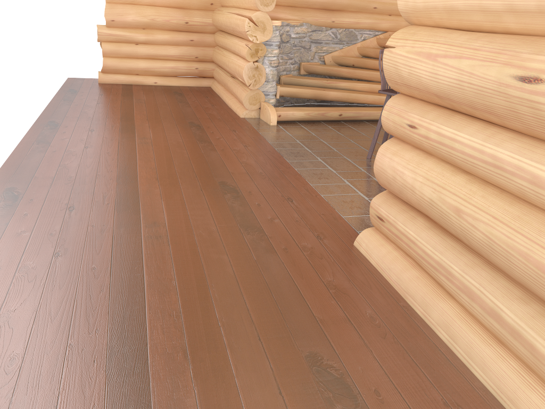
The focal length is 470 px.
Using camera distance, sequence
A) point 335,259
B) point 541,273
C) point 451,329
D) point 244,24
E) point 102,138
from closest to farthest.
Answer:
point 541,273
point 451,329
point 335,259
point 102,138
point 244,24

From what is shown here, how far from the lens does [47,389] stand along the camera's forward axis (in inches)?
84.1

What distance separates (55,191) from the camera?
14.0 feet

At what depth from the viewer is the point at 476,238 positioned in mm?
2434

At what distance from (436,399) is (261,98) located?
608 centimetres

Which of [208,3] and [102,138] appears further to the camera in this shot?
[208,3]

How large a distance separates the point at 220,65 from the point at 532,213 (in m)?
8.21

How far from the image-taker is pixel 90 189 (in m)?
4.39

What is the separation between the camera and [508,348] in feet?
7.83

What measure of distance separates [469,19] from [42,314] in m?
2.91

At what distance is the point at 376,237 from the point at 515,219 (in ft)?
4.49

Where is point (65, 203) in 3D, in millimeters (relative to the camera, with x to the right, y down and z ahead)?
(-1776, -11, 4054)

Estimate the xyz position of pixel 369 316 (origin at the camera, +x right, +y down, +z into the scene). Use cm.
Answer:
(58, 67, 283)

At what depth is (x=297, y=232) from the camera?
12.6ft

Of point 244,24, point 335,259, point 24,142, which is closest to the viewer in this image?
point 335,259

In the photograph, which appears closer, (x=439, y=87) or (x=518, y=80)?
(x=518, y=80)

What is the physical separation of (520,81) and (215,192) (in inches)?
116

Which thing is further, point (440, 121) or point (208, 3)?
point (208, 3)

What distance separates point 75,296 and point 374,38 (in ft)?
26.2

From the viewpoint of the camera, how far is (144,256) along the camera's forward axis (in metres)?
3.31

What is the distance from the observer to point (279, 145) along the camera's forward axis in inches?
247

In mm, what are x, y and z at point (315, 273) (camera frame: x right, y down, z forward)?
(299, 476, 3259)

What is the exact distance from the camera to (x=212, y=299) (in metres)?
2.89
